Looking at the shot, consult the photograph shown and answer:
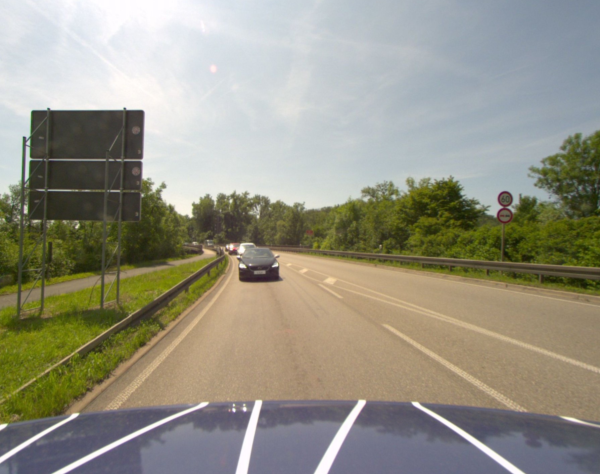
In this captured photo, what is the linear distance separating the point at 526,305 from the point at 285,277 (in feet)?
29.7

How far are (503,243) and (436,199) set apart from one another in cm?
958

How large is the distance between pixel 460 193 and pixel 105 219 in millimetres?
25309

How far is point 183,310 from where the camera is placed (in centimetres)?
710

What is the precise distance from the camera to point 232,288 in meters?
11.3

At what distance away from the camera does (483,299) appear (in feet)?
29.9

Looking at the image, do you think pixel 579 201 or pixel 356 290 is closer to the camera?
pixel 356 290

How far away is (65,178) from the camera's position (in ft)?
23.2

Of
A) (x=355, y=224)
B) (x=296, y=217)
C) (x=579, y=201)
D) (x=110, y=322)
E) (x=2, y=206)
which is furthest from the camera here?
(x=296, y=217)

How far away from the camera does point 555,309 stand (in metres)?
8.05

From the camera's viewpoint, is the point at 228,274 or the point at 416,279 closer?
the point at 416,279

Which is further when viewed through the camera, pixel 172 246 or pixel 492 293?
pixel 172 246

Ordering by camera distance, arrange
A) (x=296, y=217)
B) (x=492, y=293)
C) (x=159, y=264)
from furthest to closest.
(x=296, y=217), (x=159, y=264), (x=492, y=293)

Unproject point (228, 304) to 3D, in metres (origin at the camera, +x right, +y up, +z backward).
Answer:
(-2.07, -1.91, -8.31)

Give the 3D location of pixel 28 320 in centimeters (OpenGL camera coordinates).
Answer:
(-605, -186, -596)

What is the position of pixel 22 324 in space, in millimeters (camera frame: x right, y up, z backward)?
(-6217, -1944, -5984)

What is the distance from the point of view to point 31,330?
521 centimetres

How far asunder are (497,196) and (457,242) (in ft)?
20.5

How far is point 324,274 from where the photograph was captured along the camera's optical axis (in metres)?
16.2

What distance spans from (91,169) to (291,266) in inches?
607

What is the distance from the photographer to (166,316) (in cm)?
656

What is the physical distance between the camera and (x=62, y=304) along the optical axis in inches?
333

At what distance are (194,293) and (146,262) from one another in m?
16.1
